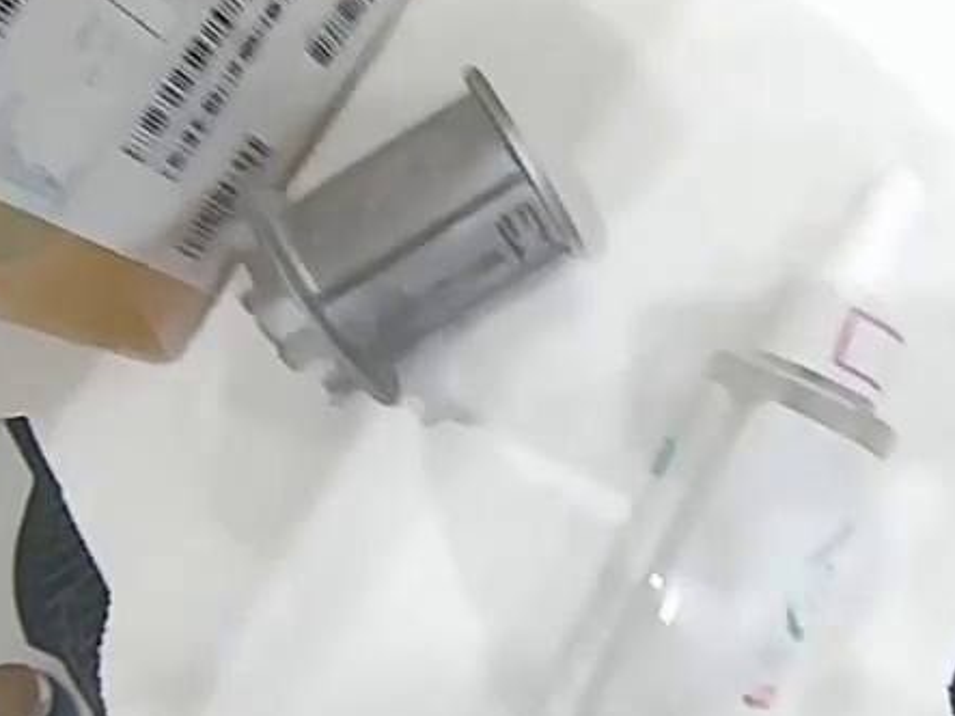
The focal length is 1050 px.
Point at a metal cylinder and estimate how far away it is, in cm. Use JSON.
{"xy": [425, 231], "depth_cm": 21.4}
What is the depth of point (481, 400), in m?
0.25
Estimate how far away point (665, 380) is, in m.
0.24
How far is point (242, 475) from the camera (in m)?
0.26
